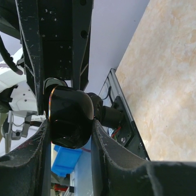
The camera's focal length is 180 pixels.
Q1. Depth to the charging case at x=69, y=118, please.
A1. 124 mm

